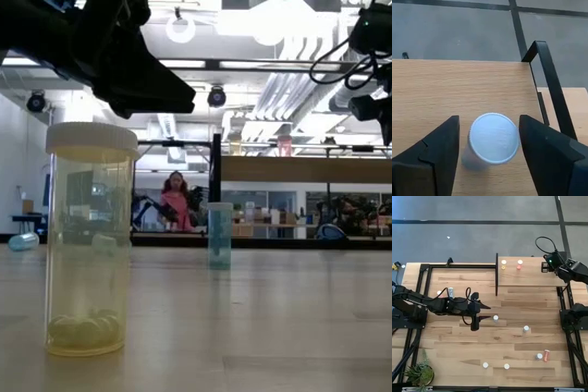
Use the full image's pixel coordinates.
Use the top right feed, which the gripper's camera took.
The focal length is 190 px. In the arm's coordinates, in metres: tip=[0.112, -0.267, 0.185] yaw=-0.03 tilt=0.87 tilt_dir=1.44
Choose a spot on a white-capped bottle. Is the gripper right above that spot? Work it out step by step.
White-capped bottle: pixel (493, 138)
Where the gripper would land: (493, 122)
Error right in the picture ≈ -0.003 m
Error up in the picture ≈ -0.013 m
Picture right, in the arm's axes = (cos(yaw), sin(yaw)) = (cos(-0.03), sin(-0.03)) = (1.000, -0.030)
Picture up, in the arm's axes = (-sin(yaw), cos(yaw)) = (0.030, 1.000)
Move = error right × picture right + error up × picture up = -0.003 × (1.000, -0.030) + (-0.013) × (0.030, 1.000) = (-0.003, -0.013) m
New position = tip + move = (0.112, -0.267) + (-0.003, -0.013) = (0.109, -0.280) m
Length of the move = √((-0.003)² + (-0.013)²) = 0.013 m
Lined up (within 0.02 m)? 0.013 < 0.02, so yes
